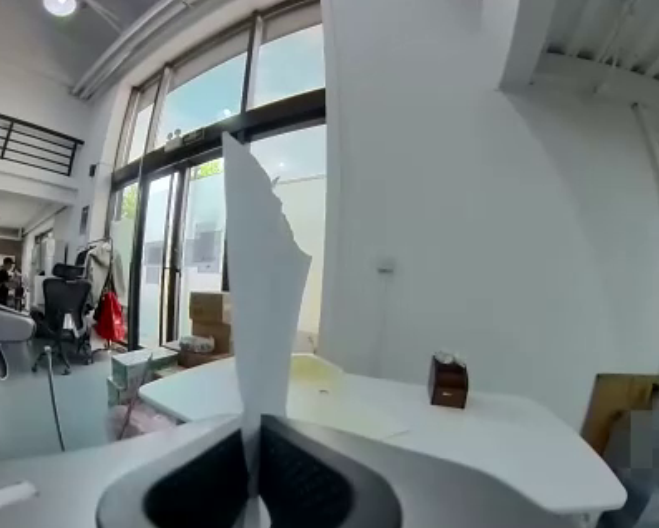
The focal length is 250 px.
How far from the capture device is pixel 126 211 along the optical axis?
2.851 metres

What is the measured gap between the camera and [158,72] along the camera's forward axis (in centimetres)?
307.3

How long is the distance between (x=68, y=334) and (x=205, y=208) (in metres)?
1.991

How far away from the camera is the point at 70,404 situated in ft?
3.504

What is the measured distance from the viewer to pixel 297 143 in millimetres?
2145

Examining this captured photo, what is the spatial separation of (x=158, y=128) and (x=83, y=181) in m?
1.844

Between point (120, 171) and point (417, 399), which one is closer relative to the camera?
point (417, 399)

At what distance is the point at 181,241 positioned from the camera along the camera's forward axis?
2381 millimetres

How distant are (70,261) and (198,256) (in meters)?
3.075

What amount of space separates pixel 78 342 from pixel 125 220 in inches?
73.34

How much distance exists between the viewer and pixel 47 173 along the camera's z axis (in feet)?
8.474

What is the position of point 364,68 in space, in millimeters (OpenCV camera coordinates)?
(324, -1408, 1660)

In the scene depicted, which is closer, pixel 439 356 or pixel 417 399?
pixel 417 399

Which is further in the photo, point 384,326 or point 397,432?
point 384,326

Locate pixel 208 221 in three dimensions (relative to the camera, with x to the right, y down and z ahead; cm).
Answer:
(-118.3, -45.1, 229.6)

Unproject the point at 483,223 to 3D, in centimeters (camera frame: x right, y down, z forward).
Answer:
(85.2, -23.0, 135.9)

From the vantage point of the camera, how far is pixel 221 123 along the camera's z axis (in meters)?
2.289

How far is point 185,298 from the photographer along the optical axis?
2268mm

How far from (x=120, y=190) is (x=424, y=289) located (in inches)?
166.82

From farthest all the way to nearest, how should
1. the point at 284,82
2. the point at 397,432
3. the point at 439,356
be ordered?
the point at 284,82 → the point at 439,356 → the point at 397,432

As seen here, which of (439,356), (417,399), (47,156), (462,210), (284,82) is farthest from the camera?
(47,156)

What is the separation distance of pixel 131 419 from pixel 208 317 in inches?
26.61

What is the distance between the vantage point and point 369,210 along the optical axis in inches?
61.05
